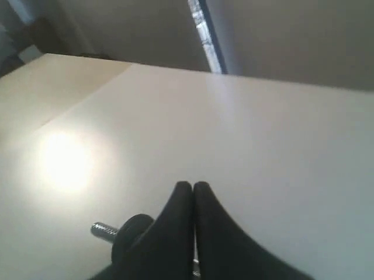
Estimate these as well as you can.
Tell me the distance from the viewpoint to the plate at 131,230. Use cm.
44.7 centimeters
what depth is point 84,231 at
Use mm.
586 millimeters
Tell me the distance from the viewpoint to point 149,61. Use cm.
194.1 centimeters
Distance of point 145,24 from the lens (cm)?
170.4 centimeters
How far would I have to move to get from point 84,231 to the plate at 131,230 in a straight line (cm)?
19.2 centimeters
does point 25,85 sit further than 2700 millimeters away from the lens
No
